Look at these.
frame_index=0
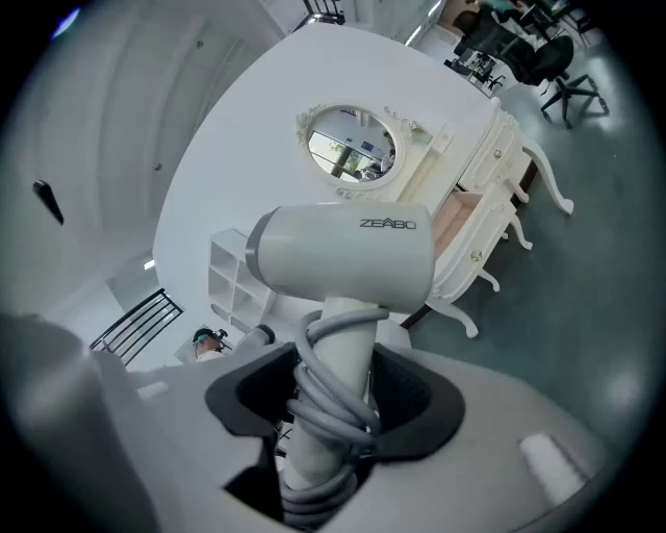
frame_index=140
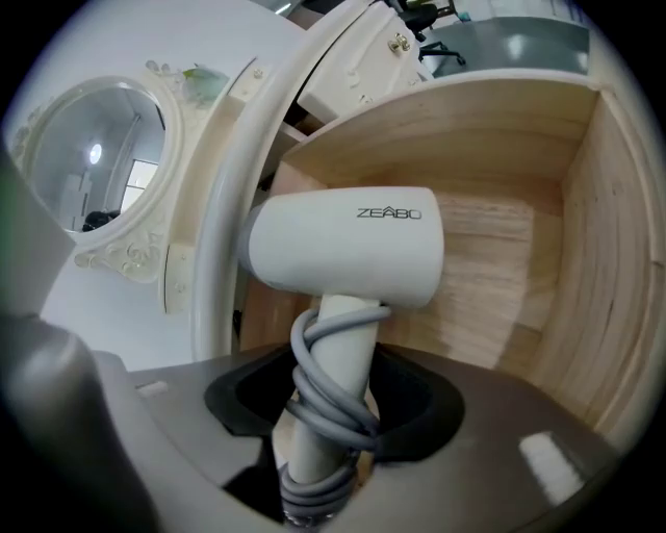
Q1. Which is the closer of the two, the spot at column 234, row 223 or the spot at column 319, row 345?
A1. the spot at column 319, row 345

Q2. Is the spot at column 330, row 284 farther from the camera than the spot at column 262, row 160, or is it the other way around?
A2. the spot at column 262, row 160

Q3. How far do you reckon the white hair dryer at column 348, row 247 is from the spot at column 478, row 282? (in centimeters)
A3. 10.1 centimetres

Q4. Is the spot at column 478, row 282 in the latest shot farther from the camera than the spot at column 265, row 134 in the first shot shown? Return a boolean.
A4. false

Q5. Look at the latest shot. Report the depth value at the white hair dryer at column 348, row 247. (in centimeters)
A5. 7.3 centimetres

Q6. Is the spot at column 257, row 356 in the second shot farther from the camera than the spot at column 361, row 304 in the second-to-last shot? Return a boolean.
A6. false

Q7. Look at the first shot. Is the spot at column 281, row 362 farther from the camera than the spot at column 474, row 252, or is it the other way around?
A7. the spot at column 474, row 252

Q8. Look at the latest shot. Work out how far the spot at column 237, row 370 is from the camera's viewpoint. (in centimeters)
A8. 5.3 centimetres

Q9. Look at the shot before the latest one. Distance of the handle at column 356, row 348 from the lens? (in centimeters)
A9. 8.5 centimetres

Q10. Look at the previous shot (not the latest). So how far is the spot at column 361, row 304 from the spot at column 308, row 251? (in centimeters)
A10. 4.4 centimetres

